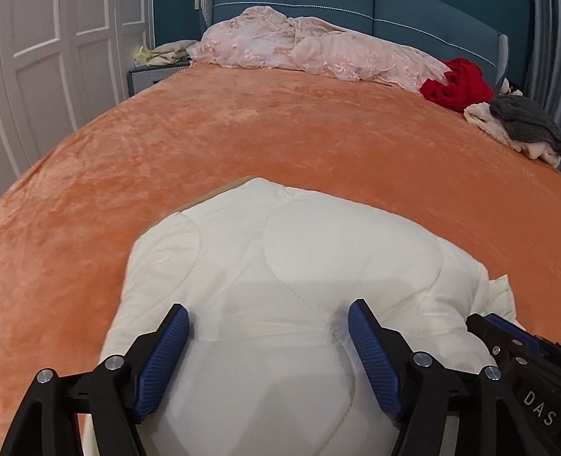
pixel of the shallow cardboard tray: not in this picture
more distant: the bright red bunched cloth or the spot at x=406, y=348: bright red bunched cloth
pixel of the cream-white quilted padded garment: x=269, y=278
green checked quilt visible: NO
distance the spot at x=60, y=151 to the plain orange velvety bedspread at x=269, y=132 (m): 0.374
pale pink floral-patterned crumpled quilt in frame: YES
